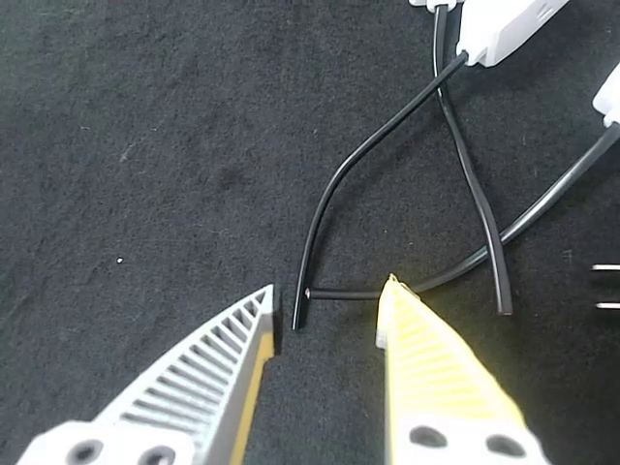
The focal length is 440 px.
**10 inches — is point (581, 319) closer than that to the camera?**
Yep

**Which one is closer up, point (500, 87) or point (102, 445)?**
point (102, 445)

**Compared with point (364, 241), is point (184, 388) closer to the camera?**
Yep

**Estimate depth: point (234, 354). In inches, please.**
4.0

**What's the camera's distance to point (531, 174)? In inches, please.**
6.7

